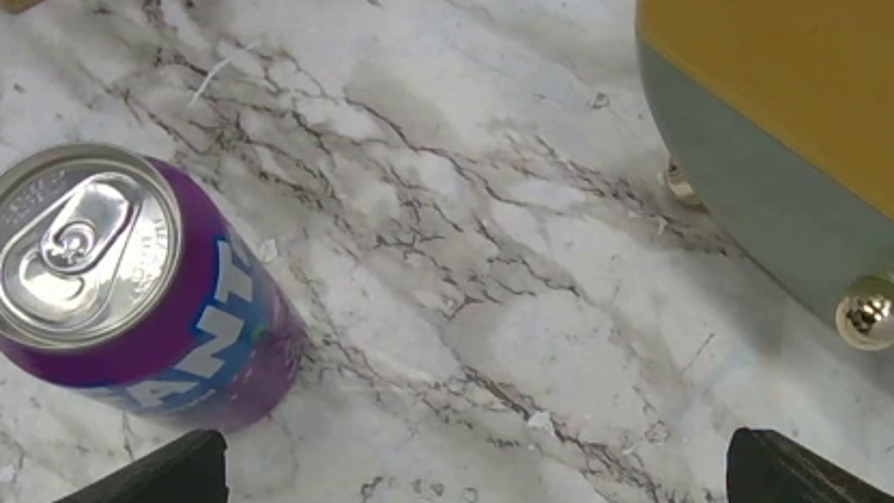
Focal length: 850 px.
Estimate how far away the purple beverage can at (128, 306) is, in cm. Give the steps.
Physical size: about 6.1 cm
Endpoints: (95, 396), (179, 171)
Size in pixels = sqrt((179 - 95)^2 + (396 - 171)^2) = 240 px
Depth = focal length * physical size / size in pixels = 850 * 6.1 / 240 = 21.6 cm
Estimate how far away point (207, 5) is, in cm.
35.1
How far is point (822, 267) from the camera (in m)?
0.28
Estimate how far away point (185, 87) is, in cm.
34.2
